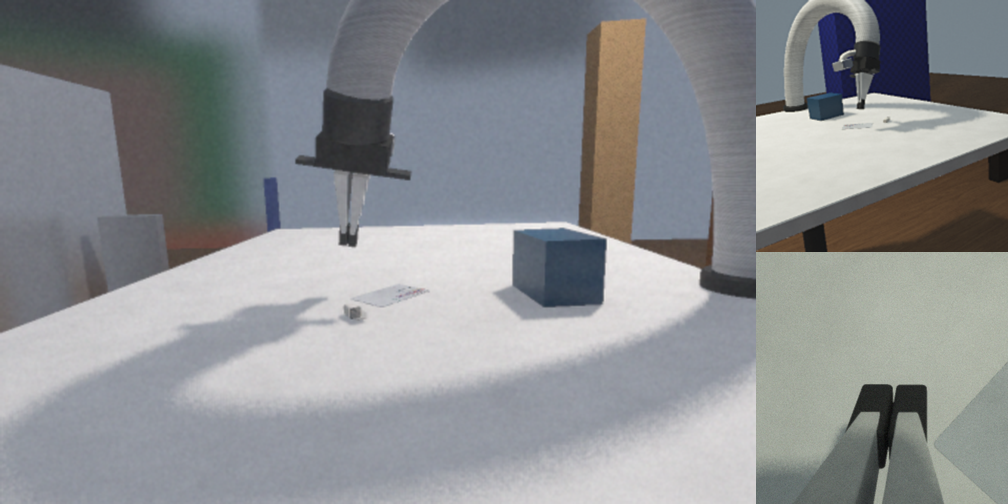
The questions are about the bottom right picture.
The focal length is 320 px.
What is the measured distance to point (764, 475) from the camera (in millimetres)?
206

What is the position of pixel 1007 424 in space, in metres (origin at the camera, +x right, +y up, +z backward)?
(0.064, -0.024, -0.158)

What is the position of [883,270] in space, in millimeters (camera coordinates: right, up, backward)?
(1, 56, -171)

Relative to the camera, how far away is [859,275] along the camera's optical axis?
175mm

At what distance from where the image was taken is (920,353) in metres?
0.169

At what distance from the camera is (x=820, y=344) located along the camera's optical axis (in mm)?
186

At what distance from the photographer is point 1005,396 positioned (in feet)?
0.515

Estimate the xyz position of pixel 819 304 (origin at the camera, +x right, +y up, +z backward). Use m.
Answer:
(-0.034, 0.041, -0.184)

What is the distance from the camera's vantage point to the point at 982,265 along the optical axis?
0.509 ft

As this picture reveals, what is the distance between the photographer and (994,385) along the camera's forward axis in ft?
0.519

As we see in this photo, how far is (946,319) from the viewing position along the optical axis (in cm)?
16.3

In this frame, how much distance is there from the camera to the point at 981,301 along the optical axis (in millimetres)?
157

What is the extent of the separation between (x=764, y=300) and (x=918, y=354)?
9.4cm
